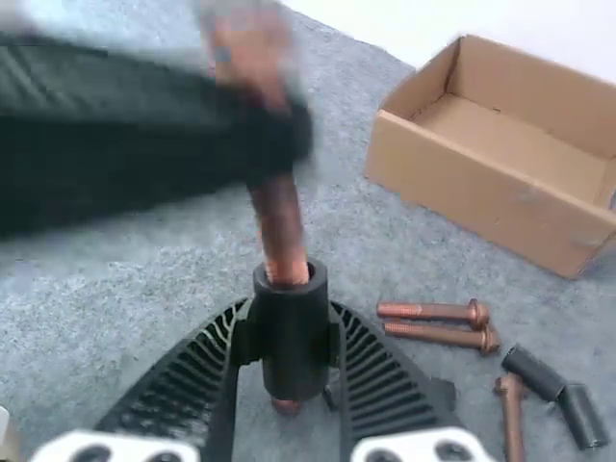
<question>Need depth of the surface at column 166, row 140 from the camera. Reply in plain English.</question>
<answer>That's 7.4 centimetres.</answer>
<question>Need depth of the surface at column 372, row 16 from the camera. Reply in plain English.</question>
<answer>That's 53.8 centimetres.</answer>
<question>Need depth of the surface at column 590, row 143 from the camera. Reply in plain English.</question>
<answer>That's 43.4 centimetres.</answer>
<question>Need depth of the surface at column 490, row 431 from the camera. Reply in plain English.</question>
<answer>That's 26.2 centimetres.</answer>
<question>Need depth of the surface at column 506, row 415 from the camera. Reply in plain English.</question>
<answer>That's 25.9 centimetres.</answer>
<question>Need depth of the surface at column 371, row 102 from the camera. Reply in plain English.</question>
<answer>That's 47.4 centimetres.</answer>
<question>Give me the range from the camera to the surface at column 101, row 402. Reply in plain English.</question>
<answer>That's 25.6 centimetres.</answer>
